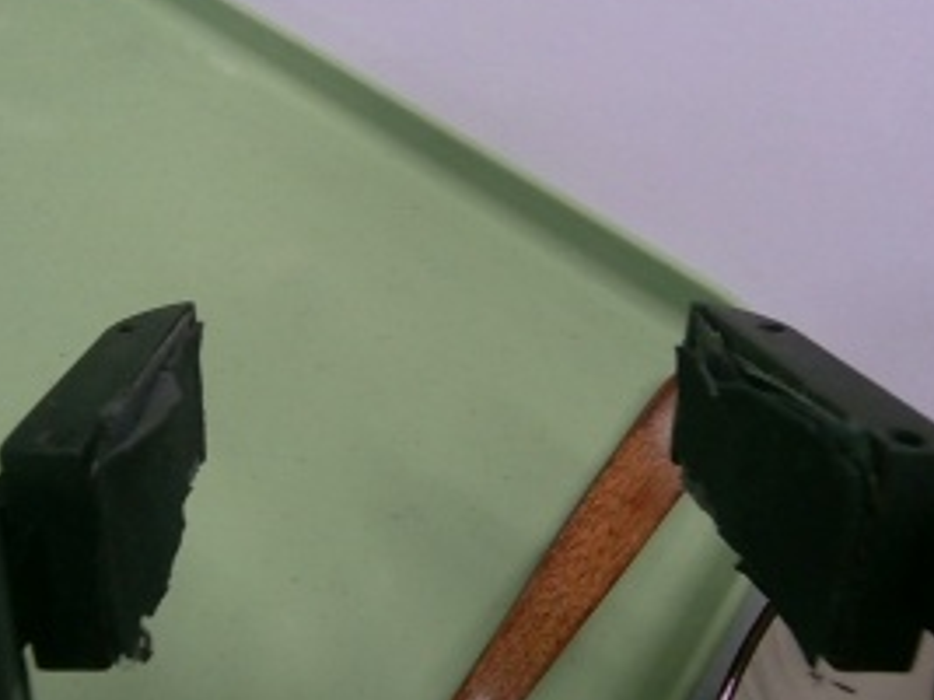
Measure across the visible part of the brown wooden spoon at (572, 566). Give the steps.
True size ≈ 1.3 cm
Edges: (549, 550), (606, 590)
Size in pixels = √((606 - 549)² + (590 - 550)²) = 70 px
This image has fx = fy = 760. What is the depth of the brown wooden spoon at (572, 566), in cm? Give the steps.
Distance from the camera = focal length × true size / size in pixels = 760 × 1.3 / 70 = 14.1 cm
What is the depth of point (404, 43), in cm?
23.0
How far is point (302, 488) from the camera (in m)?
0.161
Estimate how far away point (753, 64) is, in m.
0.222
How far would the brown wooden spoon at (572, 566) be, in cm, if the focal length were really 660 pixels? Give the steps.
Distance from the camera = focal length × true size / size in pixels = 660 × 1.3 / 70 = 12.3 cm
